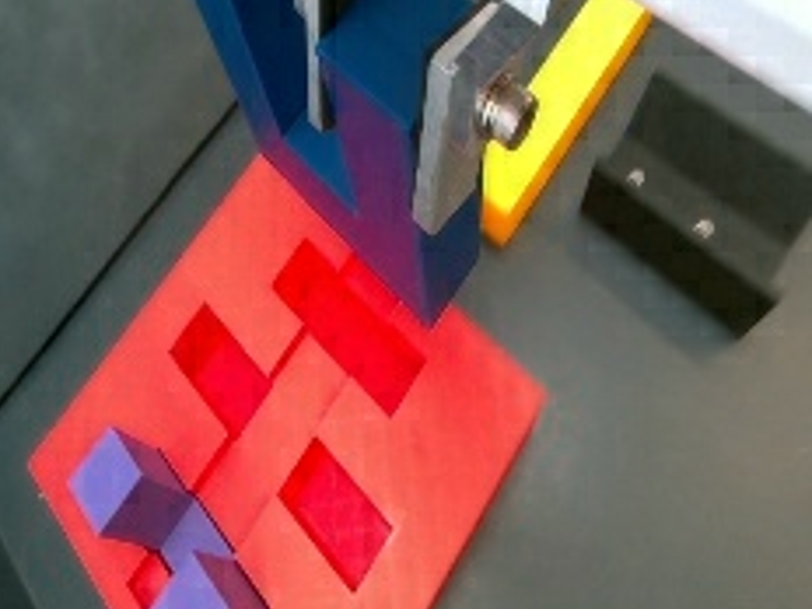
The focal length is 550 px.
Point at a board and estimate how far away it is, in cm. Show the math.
Position in the image: (442, 404)
Edges: (109, 350), (436, 596)
Size in pixels = sqrt((436 - 109)**2 + (596 - 350)**2) = 409 px
Real size ~ 23.8 cm
Depth = focal length * real size / size in pixels = 550 * 23.8 / 409 = 32.0 cm
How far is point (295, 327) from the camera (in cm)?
35.3
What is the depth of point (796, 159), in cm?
35.0
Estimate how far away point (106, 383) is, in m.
0.360
